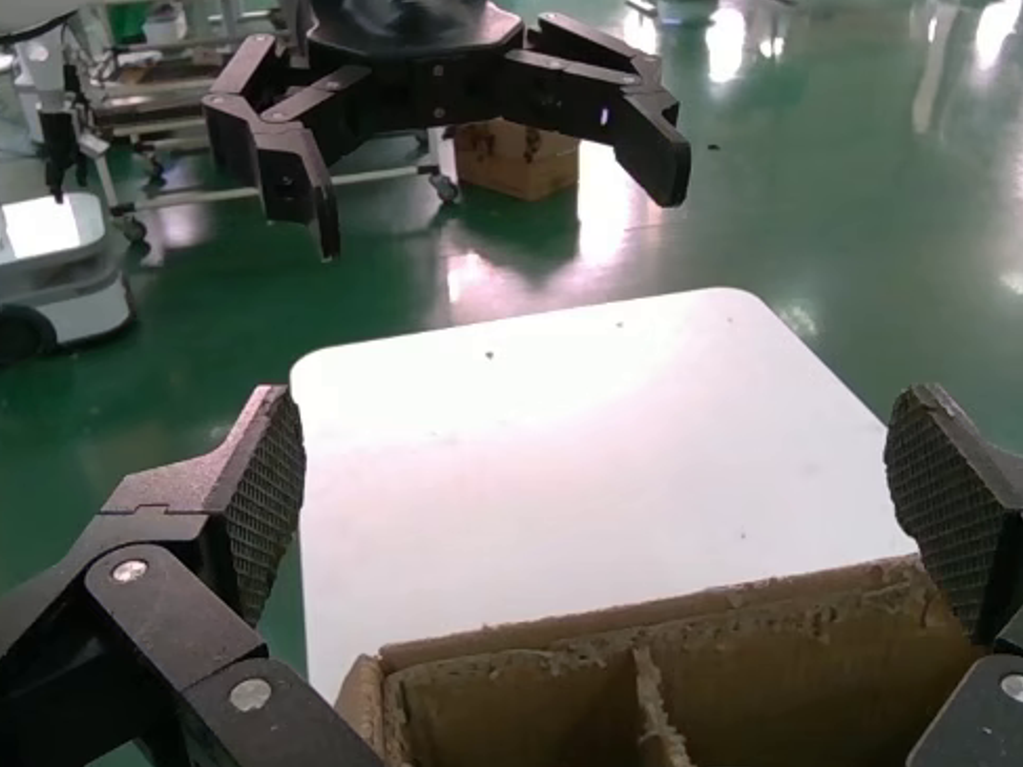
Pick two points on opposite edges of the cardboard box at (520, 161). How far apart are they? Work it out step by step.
Real span: about 42.8 cm
Opposite edges: (456, 146), (576, 175)
Apparent span = sqrt((576 - 456)^2 + (175 - 146)^2) = 123 px
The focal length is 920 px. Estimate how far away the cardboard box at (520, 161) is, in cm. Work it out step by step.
Depth = focal length * real span / apparent span = 920 * 42.8 / 123 = 320.1 cm
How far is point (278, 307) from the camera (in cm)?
247.8
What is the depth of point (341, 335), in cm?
235.1
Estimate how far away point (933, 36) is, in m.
4.716
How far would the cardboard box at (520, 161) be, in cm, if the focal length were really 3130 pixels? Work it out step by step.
Depth = focal length * real span / apparent span = 3130 * 42.8 / 123 = 1089.1 cm
